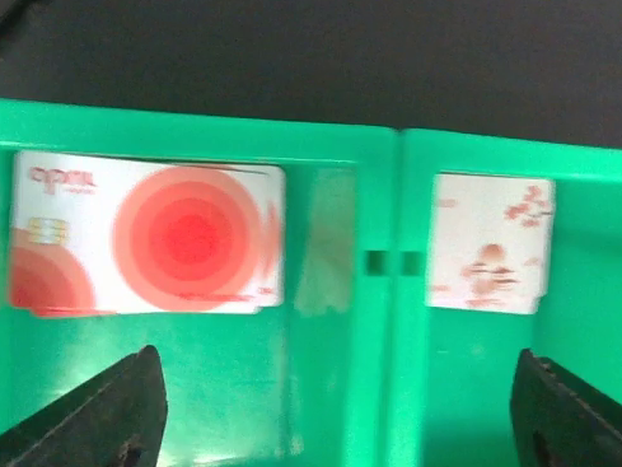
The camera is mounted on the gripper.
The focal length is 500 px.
From where the camera is, is pixel (565, 90) the more distant one compared to pixel (213, 18)?
=> Yes
For this image, determine the depth of pixel (312, 400). Use cm.
=> Around 16.8 centimetres
Say how far pixel (312, 400) is from pixel (213, 18). Use cm.
=> Around 14.2 centimetres
How far off is pixel (256, 185) from whoever took this picture (cm)?
=> Around 18.6 centimetres
Let me know the depth of pixel (139, 9). Use cm.
=> Around 18.0 centimetres
